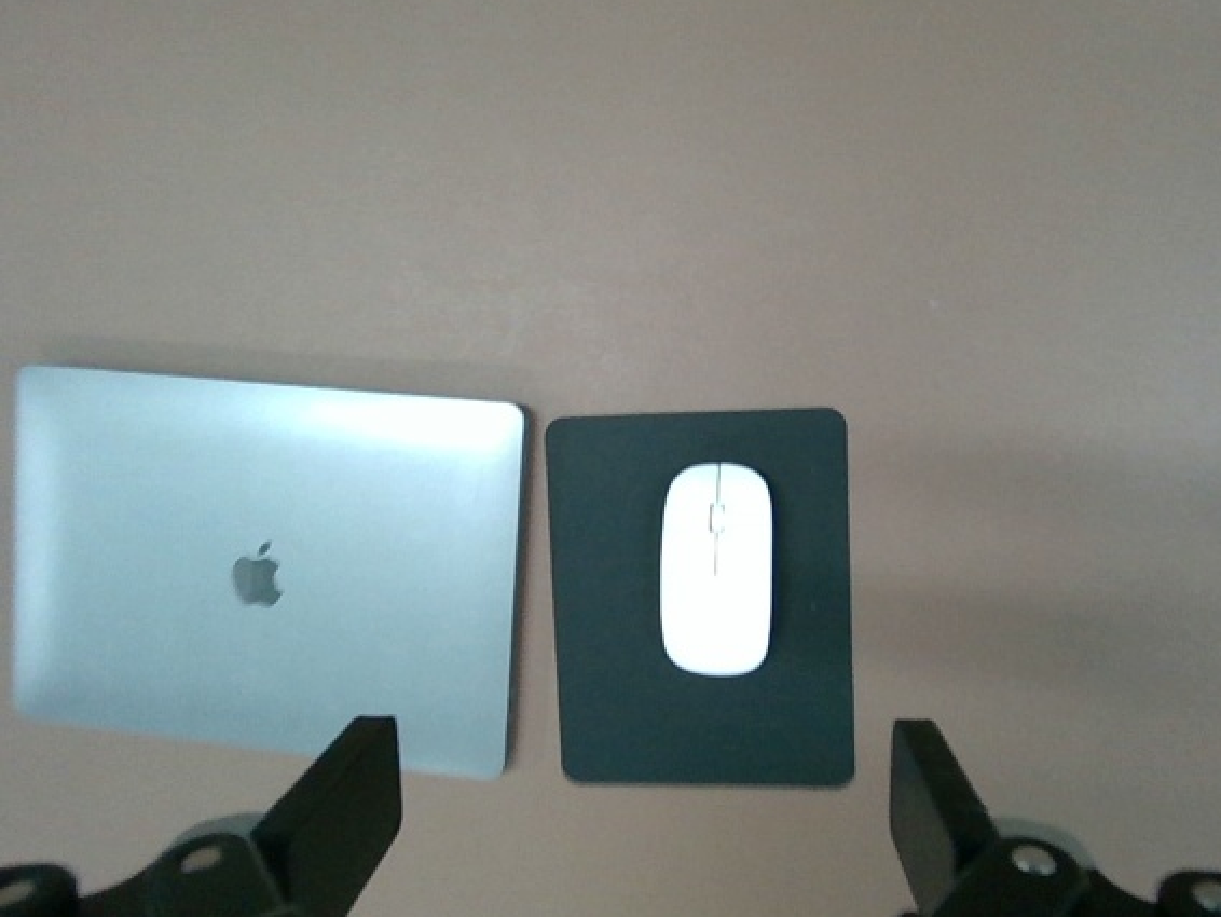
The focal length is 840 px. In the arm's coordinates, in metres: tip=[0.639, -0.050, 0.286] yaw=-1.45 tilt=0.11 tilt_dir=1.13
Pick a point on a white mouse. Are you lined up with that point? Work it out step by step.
White mouse: pixel (717, 518)
Spot straight below the gripper: (727, 551)
Gap right in the picture ≈ -0.005 m
Gap up in the picture ≈ 0.017 m
Picture right, in the arm's axes = (cos(yaw), sin(yaw)) = (cos(-1.45), sin(-1.45)) = (0.121, -0.993)
Picture up, in the arm's axes = (-sin(yaw), cos(yaw)) = (0.993, 0.121)
Move = gap right · picture right + gap up · picture up = -0.005 · (0.121, -0.993) + 0.017 · (0.993, 0.121) = (0.016, 0.007) m
New position = tip + move = (0.639, -0.050) + (0.016, 0.007) = (0.655, -0.043) m
Distance to move = √(0.016² + 0.007²) = 0.017 m
Lined up (within 0.02 m)? 0.017 < 0.02, so yes
